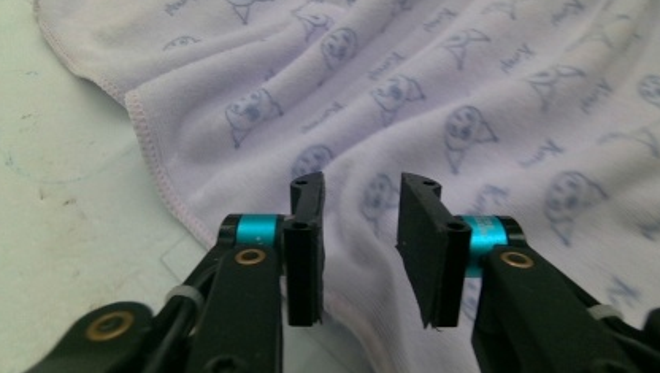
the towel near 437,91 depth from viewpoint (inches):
7.1
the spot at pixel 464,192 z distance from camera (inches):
5.9
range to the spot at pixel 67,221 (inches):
5.8
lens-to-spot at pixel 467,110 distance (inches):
6.7
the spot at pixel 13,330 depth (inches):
4.9
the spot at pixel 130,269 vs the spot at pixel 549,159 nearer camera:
spot at pixel 130,269
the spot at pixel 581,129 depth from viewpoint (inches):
6.6
